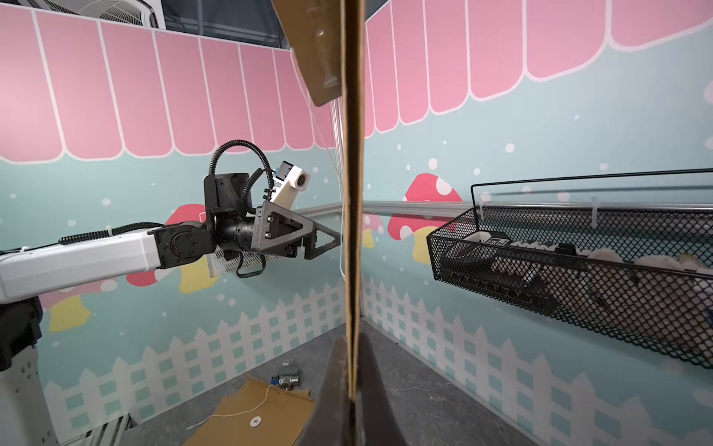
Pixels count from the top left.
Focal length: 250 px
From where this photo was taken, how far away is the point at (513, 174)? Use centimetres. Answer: It's roughly 48.1 cm from the lens.
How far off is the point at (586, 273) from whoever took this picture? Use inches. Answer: Somewhere near 10.5 in.
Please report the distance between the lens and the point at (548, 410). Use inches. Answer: Depth: 19.0 in.
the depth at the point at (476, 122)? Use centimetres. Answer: Around 52.6 cm.
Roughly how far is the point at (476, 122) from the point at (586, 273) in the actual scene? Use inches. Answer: Roughly 13.9 in.
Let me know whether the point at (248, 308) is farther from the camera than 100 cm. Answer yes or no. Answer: no
